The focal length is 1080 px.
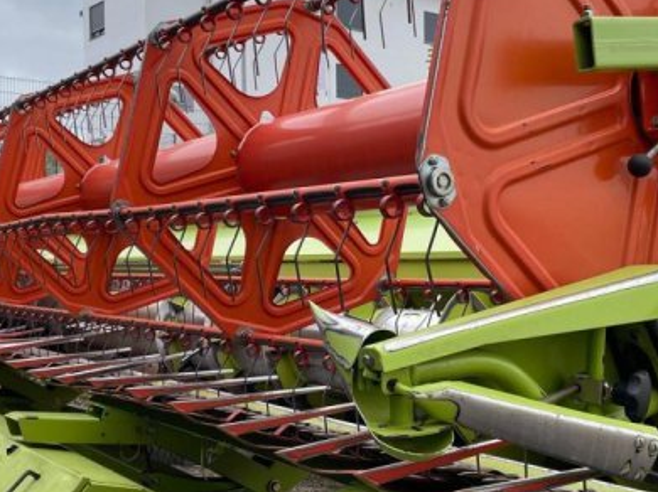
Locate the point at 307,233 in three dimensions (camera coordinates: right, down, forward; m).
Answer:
(-0.06, -0.04, 3.18)

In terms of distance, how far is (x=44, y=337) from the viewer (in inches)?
207

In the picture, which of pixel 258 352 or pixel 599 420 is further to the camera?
pixel 258 352

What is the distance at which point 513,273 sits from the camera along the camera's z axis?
216 cm

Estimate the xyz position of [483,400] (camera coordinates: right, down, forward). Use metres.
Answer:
(0.27, 0.27, 1.85)

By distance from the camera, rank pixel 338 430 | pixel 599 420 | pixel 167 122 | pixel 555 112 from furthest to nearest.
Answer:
pixel 167 122, pixel 338 430, pixel 555 112, pixel 599 420

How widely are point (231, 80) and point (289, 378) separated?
4.41ft

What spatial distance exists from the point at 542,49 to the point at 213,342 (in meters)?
1.91

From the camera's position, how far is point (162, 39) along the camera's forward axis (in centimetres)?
402

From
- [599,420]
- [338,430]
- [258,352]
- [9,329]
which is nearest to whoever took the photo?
[599,420]

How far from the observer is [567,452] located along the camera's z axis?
184cm

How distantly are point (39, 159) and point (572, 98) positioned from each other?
4.76 metres

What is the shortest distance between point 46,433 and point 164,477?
0.49 m

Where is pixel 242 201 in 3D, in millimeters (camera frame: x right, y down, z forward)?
(-236, -121, 2935)

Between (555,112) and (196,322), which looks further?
(196,322)

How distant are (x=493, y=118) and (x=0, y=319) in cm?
483

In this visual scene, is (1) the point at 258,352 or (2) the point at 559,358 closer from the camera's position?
(2) the point at 559,358

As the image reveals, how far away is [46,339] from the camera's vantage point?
4.94 metres

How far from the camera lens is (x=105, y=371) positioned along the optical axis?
4183 mm

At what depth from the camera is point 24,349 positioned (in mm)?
5182

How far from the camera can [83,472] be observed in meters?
3.68

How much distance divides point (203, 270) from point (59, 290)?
1.54 m

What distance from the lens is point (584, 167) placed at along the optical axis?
228 centimetres
